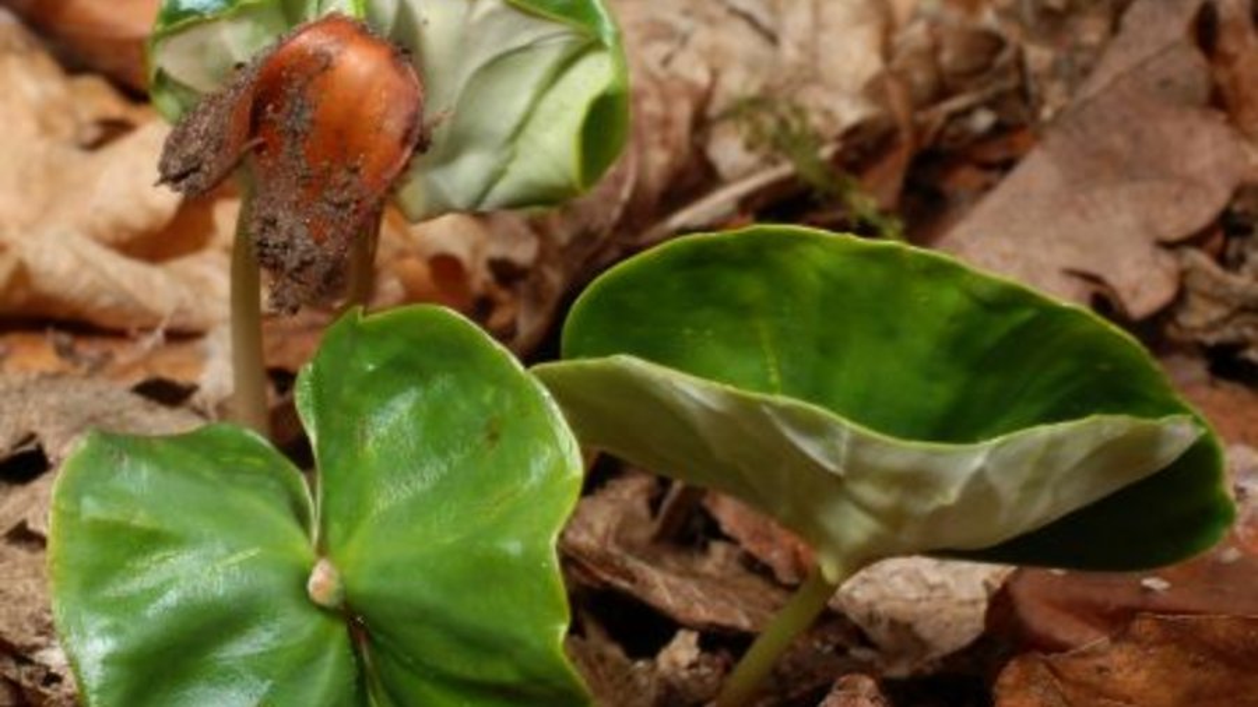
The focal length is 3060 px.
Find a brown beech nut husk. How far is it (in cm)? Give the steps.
Position in the image: (308, 148)
Opposite edges: (271, 305), (358, 23)
Size in pixels = √((358 − 271)² + (305 − 23)²) = 295 px
True size ≈ 1.7 cm
Depth = focal length × true size / size in pixels = 3060 × 1.7 / 295 = 17.6 cm
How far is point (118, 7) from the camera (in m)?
0.29
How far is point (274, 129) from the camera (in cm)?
17.5
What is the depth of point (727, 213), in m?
0.27
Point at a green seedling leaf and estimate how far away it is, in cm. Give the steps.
Position in the image: (888, 405)
Opposite edges: (569, 322), (1223, 489)
Size in pixels = √((1223 − 569)² + (489 − 322)²) = 675 px
True size ≈ 3.7 cm
Depth = focal length × true size / size in pixels = 3060 × 3.7 / 675 = 16.8 cm
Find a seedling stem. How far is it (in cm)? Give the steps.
Position in the image: (246, 327)
Opposite edges: (241, 179), (255, 431)
Size in pixels = √((255 − 241)² + (431 − 179)²) = 252 px
True size ≈ 1.6 cm
Depth = focal length × true size / size in pixels = 3060 × 1.6 / 252 = 19.4 cm
